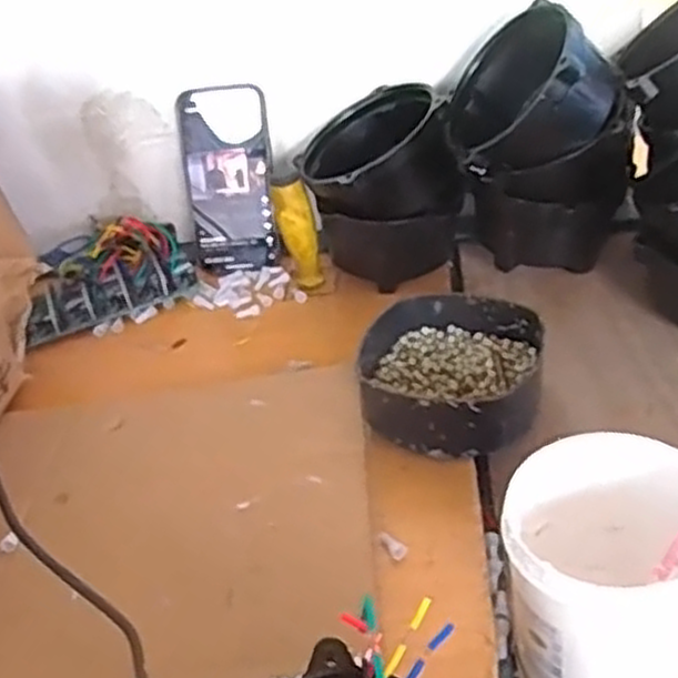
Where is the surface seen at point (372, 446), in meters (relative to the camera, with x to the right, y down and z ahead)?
(0.022, 0.071, 0.559)

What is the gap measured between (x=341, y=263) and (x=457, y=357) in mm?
200

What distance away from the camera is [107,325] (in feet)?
2.44

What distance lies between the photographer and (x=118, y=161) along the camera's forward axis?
0.82m

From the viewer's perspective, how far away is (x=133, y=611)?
0.47 m

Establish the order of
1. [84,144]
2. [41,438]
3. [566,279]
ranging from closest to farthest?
[41,438]
[566,279]
[84,144]

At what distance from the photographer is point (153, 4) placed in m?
0.92

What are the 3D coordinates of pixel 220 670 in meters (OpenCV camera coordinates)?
(-0.062, 0.174, 0.446)

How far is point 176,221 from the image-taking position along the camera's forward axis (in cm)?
85.7

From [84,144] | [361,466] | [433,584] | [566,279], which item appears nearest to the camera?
[433,584]

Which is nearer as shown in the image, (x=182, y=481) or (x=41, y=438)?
(x=182, y=481)

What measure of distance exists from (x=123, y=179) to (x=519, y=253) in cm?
39.1

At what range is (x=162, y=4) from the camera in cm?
92.4

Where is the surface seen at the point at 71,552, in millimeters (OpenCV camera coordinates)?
(-163, 130, 518)

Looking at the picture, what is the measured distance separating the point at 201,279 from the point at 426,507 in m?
0.35

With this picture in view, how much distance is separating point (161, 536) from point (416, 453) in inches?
6.66

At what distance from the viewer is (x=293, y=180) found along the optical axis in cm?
70.4

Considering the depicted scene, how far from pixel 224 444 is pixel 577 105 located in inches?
13.57

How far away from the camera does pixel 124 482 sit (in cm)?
56.2

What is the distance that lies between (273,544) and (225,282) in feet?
1.09

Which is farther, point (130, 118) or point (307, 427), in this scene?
point (130, 118)

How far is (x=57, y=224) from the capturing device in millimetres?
835

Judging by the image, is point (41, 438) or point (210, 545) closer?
point (210, 545)
